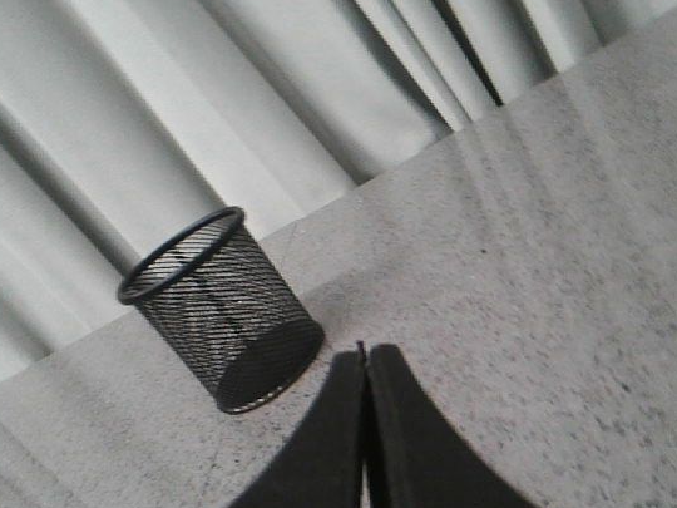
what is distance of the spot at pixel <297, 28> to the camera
23.9 inches

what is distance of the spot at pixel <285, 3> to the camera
23.6 inches

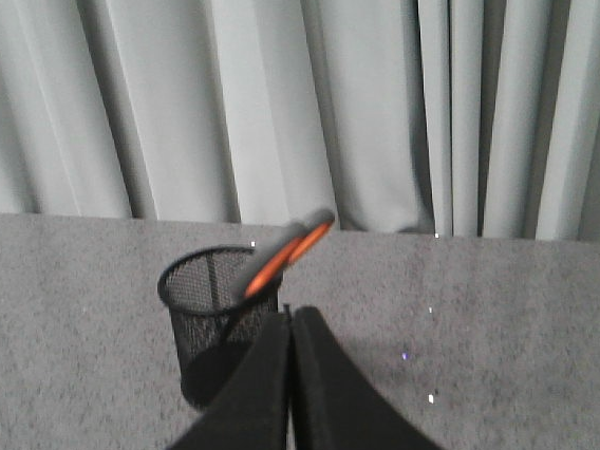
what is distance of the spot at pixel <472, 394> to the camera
15.2 inches

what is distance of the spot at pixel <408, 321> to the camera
18.4 inches

